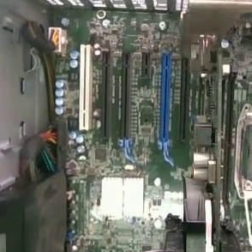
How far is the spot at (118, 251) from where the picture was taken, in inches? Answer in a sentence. Its depth is about 14.8 inches.
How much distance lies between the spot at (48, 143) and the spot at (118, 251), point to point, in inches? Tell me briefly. Approximately 5.6 inches.
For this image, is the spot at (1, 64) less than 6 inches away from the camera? no
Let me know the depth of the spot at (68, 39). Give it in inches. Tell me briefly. 14.3 inches or so.
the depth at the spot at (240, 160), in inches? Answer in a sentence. The spot at (240, 160) sits about 13.7 inches away.
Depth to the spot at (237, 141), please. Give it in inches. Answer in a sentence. The camera is 13.7 inches from the spot at (237, 141).
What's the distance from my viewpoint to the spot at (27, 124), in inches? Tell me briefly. Estimated at 12.9 inches.
